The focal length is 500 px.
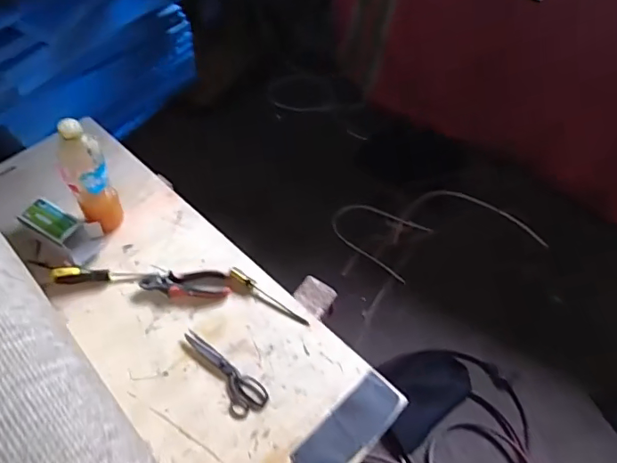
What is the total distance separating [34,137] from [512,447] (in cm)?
138.4

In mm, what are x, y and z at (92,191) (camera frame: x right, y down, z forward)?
(-392, -72, 888)

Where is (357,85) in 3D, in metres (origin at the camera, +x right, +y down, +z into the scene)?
(0.173, -0.519, 1.761)

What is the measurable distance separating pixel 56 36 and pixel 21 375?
2.444ft

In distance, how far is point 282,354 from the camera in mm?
914

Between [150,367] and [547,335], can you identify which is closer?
[150,367]

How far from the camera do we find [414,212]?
67.13 inches

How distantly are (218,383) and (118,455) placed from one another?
448mm

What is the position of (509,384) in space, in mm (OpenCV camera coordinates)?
(552, 419, 1373)

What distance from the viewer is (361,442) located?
0.845m

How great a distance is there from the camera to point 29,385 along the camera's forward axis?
41.9cm

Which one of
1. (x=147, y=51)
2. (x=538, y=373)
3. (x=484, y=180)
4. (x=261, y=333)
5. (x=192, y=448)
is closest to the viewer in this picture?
(x=192, y=448)

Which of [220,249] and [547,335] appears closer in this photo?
[220,249]

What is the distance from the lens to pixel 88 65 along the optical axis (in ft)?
3.603

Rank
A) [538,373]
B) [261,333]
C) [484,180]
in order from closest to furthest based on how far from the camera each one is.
[261,333]
[538,373]
[484,180]

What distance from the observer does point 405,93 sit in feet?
5.688

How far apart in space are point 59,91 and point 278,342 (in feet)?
2.340

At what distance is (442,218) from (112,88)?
1092 mm

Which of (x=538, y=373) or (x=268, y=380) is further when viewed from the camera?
(x=538, y=373)

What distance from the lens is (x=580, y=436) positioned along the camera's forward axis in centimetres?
131.6

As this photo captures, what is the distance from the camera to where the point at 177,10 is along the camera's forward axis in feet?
4.065

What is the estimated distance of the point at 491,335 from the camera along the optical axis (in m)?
1.480

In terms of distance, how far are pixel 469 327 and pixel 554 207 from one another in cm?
65.6
